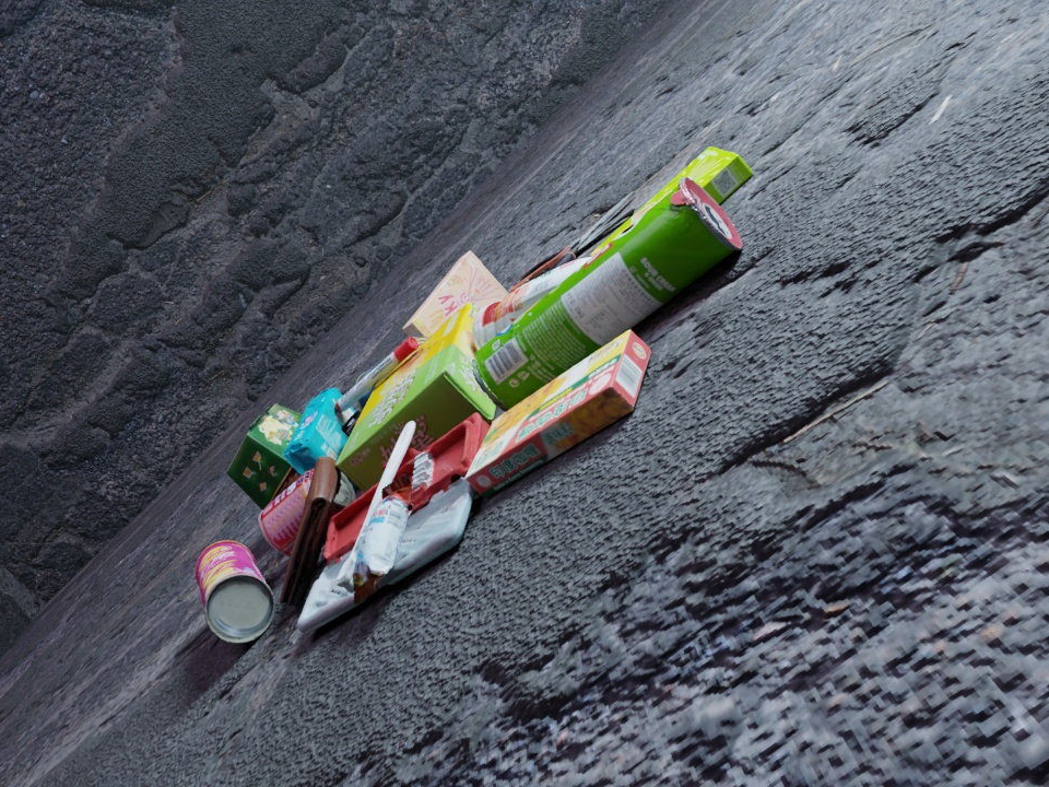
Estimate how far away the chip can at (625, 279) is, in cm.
82.7
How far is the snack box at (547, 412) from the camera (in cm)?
76.2
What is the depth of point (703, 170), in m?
0.940
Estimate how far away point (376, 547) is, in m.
0.775
